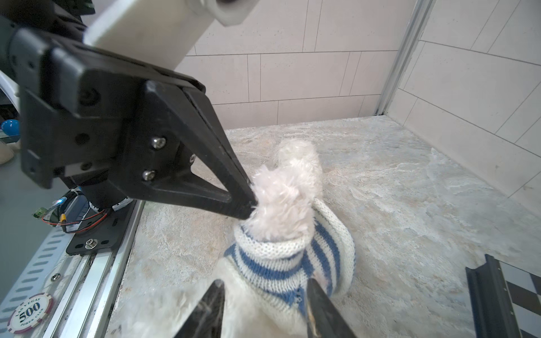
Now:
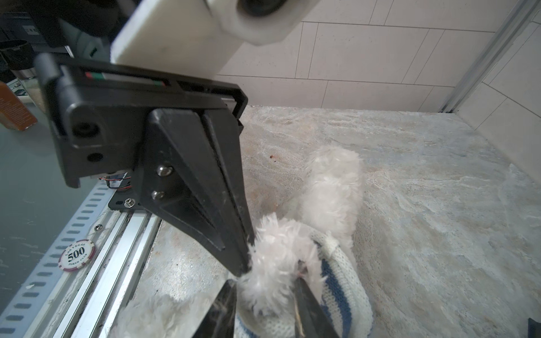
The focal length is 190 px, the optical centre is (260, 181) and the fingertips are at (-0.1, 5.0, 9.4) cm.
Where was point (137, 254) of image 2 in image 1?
[104, 295]
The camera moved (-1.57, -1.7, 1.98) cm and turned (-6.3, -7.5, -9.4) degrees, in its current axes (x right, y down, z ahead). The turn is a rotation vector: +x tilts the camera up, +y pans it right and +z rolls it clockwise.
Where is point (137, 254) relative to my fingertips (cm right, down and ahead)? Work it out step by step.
Match in image 1: (104, 295)
Lens distortion: small, but non-square pixels can throw off triangulation
Depth by eye: about 26.7 cm
Right of the camera: about -17.2 cm
Down from the camera: about 9.4 cm
From the fingertips = (right, down, depth) - fingertips = (-17.2, 9.4, 26.7) - (-0.1, 5.0, 9.4) = (-17.1, 4.4, 17.3) cm
Between the fingers? no
